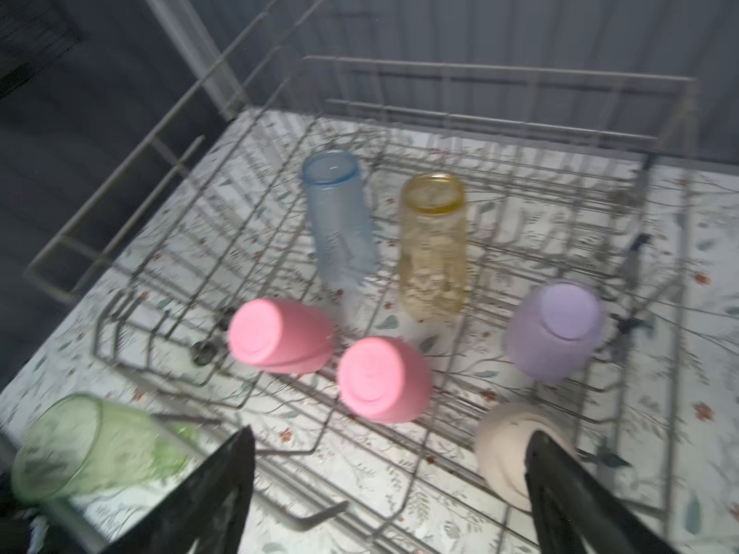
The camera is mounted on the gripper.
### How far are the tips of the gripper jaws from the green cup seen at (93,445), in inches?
About 13.4 in.

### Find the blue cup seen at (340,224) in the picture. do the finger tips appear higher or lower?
Lower.

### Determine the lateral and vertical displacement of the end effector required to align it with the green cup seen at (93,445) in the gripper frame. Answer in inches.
10.7 in left, then 6.6 in down.

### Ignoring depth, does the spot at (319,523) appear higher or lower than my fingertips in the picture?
Lower.

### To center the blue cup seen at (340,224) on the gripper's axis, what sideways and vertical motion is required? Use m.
0.063 m left, then 0.025 m down.

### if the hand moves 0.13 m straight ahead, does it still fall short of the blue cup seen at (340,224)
Yes.

